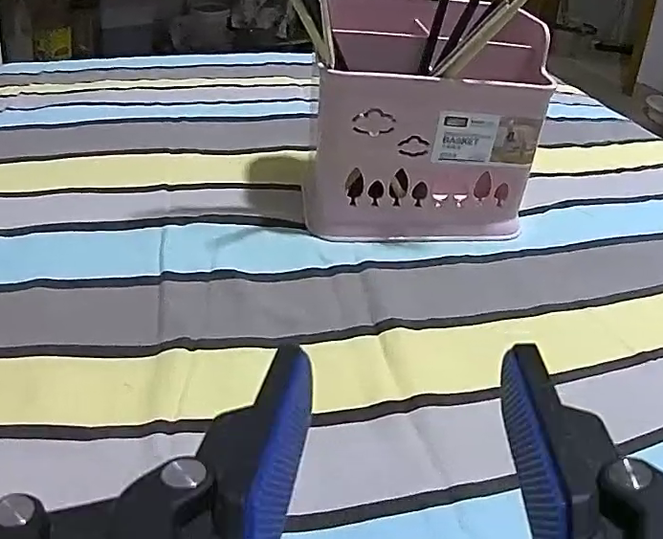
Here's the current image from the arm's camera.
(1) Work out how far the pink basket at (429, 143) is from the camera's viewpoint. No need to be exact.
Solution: ~13 inches
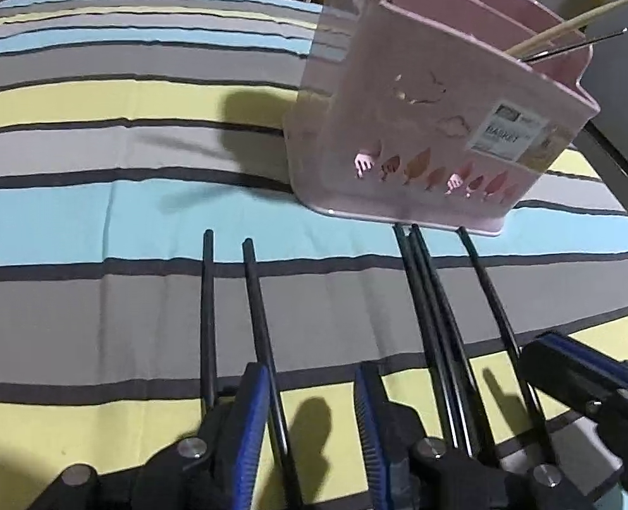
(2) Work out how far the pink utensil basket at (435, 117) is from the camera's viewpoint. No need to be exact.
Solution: ~6 inches
